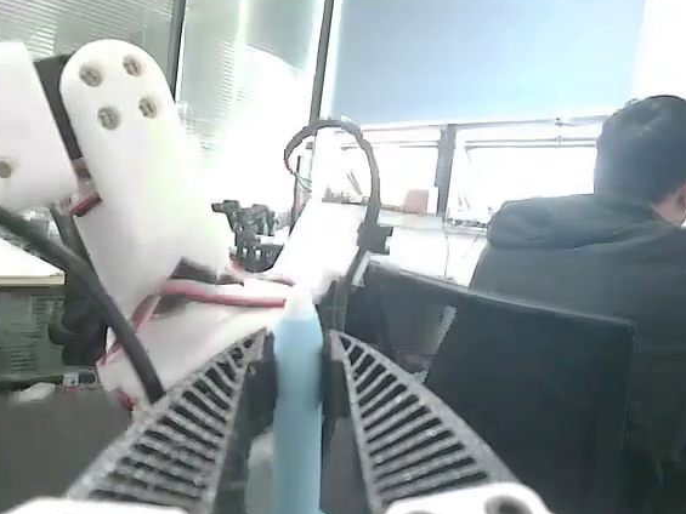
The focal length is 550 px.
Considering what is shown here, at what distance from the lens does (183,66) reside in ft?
9.820

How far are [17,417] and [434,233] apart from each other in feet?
7.457

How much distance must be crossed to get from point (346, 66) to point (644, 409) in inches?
115.41

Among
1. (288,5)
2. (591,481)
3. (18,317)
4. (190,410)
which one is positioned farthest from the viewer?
(288,5)

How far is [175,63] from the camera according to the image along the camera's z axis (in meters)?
2.900

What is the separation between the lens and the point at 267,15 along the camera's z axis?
3224mm

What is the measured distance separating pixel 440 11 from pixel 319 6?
92.0 centimetres

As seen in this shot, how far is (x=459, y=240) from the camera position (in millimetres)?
2590

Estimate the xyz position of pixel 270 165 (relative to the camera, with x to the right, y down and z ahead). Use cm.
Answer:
(-45.7, -57.5, 343.2)

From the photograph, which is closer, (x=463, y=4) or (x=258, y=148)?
(x=463, y=4)

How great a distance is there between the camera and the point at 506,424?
780mm

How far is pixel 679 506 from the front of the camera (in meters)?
0.798

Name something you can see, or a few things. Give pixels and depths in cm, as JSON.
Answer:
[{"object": "blue pen", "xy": [295, 439], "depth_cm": 12.9}]

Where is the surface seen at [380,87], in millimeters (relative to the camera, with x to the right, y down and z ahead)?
(215, -970, 3143)

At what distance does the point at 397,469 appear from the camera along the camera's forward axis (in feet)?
0.281

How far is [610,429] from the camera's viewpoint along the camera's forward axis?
0.710 metres

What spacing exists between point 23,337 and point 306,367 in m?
2.227

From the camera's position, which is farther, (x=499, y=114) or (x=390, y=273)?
(x=499, y=114)
